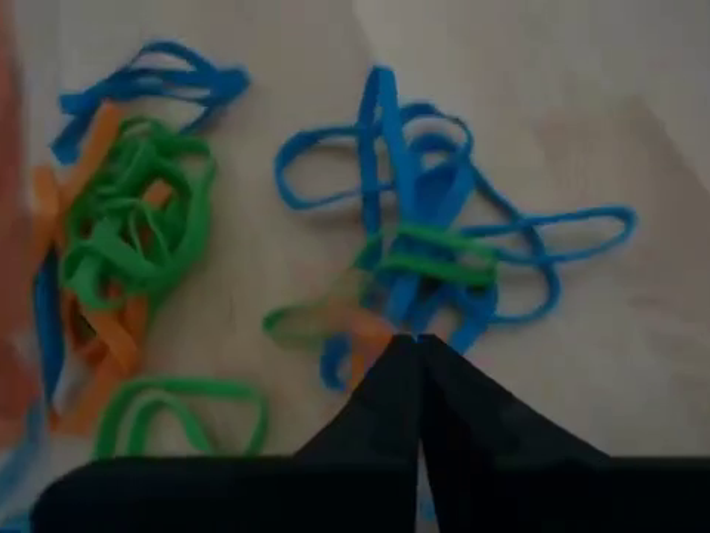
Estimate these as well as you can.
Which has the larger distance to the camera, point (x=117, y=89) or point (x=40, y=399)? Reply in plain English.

Point (x=117, y=89) lies farther out.

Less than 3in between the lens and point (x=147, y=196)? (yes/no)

No.

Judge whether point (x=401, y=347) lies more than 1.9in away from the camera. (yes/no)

Yes.

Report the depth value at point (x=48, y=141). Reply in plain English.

That's 7.9in.

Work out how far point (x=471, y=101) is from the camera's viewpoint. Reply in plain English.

Looks like 7.0in.

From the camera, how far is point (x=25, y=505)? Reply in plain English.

Maybe 5.7in.

